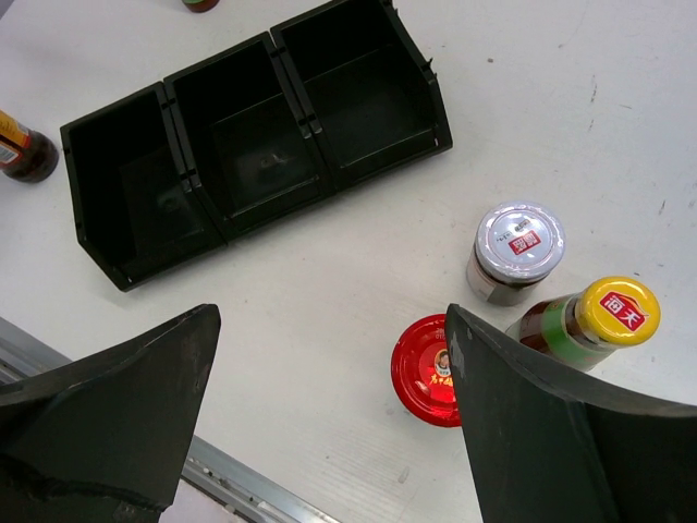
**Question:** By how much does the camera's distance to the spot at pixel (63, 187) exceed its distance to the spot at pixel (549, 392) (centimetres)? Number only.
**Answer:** 44.3

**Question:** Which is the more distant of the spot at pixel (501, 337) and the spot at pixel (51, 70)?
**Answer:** spot at pixel (51, 70)

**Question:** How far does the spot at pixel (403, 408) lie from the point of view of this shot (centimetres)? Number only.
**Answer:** 37.5

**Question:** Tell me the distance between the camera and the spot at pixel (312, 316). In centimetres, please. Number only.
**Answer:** 41.5

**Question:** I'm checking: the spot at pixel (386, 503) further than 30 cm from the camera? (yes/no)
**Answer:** yes

